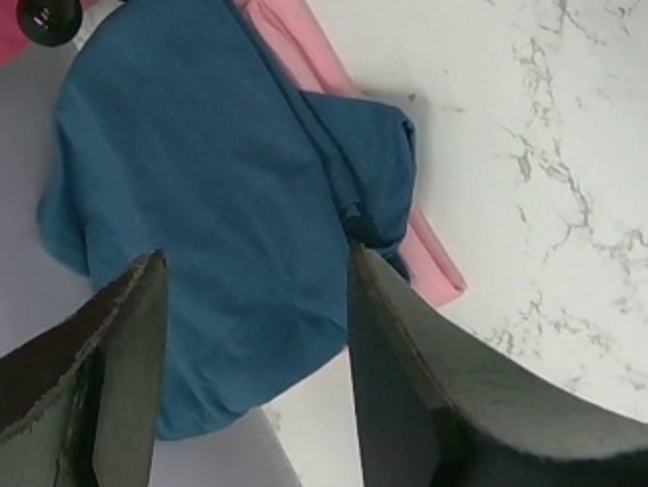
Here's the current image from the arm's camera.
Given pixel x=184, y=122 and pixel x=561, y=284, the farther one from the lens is pixel x=184, y=122.
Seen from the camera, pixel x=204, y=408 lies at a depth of 17.8 inches.
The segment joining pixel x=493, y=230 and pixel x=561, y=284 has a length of 1.4 inches.
